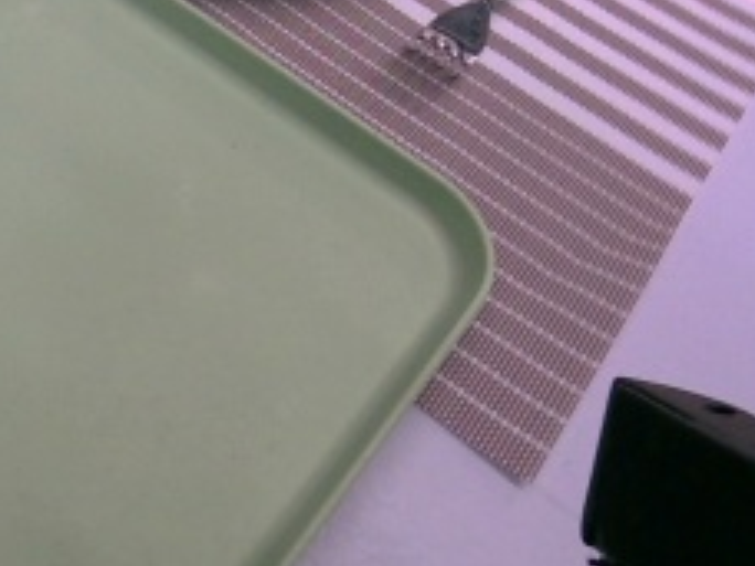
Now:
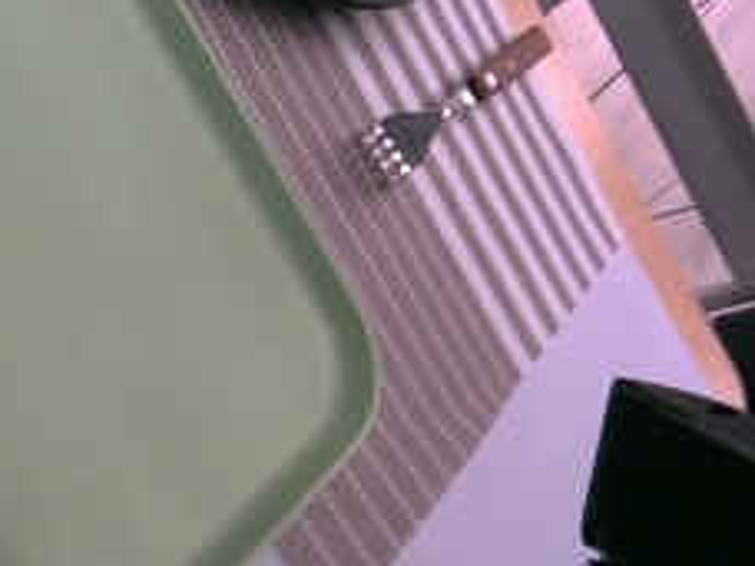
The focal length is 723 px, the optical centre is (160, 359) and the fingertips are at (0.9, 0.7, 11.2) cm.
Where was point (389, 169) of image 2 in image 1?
[452, 63]
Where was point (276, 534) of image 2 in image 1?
[411, 393]
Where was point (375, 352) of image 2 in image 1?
[475, 215]
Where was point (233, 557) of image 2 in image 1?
[374, 425]
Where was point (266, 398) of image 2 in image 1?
[376, 291]
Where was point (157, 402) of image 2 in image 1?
[267, 320]
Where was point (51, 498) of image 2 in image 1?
[191, 416]
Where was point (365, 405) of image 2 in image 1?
[482, 264]
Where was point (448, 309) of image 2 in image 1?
[567, 162]
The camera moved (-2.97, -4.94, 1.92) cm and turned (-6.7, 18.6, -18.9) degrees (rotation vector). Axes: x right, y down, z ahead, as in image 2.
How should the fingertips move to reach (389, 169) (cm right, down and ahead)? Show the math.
Same point in image 1: (452, 63)
Lens distortion: small
With the camera's turn undone = (452, 63) rotated by (6.7, -18.6, 18.9) degrees = (301, 64)
Parallax in y = 64 - 169 = -105 px
Pixels from centre = 64 - 359 = -295 px
Depth = (focal length · move down - pixels from centre · move ahead) / parallax = (723 · (-4.94) - (-295) · 1.92) / (-105) = (-3571.62 - (-566.4)) / (-105) = -3005.22 / (-105) = 28.6 cm
Right of the camera = (x - centre x) · depth / focal length = (389 - 160) · 28.6 / 723 = 9.1 cm
Down from the camera = (y - centre y) · depth / focal length = (169 - 359) · 28.6 / 723 = -7.5 cm
From the fingertips = (right, down, depth) - fingertips = (9.1, -7.5, 28.6) - (0.9, 0.7, 11.2) = (8.2, -8.2, 17.4) cm
Is that point where the fingertips would close? no
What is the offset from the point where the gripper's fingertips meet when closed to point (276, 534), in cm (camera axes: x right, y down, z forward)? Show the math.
Same point in image 1: (411, 393)
Lens distortion: small
With the camera's turn undone = (411, 393) rotated by (6.7, -18.6, 18.9) degrees = (161, 347)
Parallax in y = 347 - 534 = -187 px
Pixels from centre = 347 - 359 = -12 px
Depth = (focal length · move down - pixels from centre · move ahead) / parallax = (723 · (-4.94) - (-12) · 1.92) / (-187) = (-3571.62 - (-23.04)) / (-187) = -3548.58 / (-187) = 19.0 cm
Right of the camera = (x - centre x) · depth / focal length = (276 - 160) · 19.0 / 723 = 3.0 cm
Down from the camera = (y - centre y) · depth / focal length = (534 - 359) · 19.0 / 723 = 4.6 cm
From the fingertips = (right, down, depth) - fingertips = (3.0, 4.6, 19.0) - (0.9, 0.7, 11.2) = (2.1, 3.9, 7.8) cm
Is that point where the fingertips would close? no
